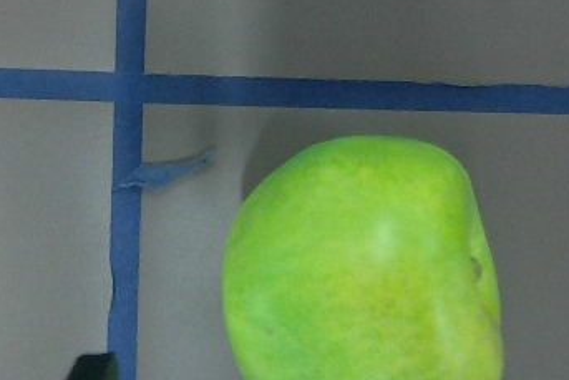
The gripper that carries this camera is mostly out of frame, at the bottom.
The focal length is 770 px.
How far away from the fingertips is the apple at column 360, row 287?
2.6 cm
